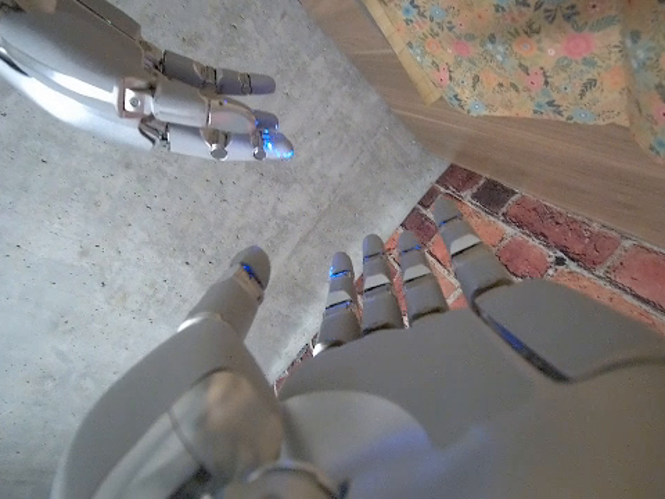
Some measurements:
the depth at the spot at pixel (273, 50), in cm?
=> approximately 63.8cm
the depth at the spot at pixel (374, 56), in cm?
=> approximately 57.4cm
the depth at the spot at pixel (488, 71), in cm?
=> approximately 34.1cm
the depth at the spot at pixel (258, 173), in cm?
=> approximately 73.1cm
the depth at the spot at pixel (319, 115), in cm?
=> approximately 72.3cm
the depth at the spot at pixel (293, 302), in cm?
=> approximately 92.3cm
